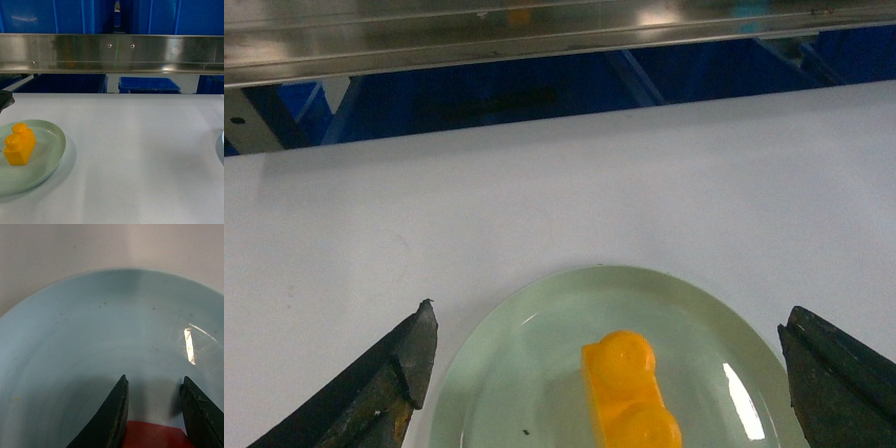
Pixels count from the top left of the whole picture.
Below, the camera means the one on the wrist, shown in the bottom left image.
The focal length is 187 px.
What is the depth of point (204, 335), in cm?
11.0
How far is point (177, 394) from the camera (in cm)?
10.4
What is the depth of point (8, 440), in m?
0.100
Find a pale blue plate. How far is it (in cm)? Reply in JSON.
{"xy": [78, 341], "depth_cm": 11.3}
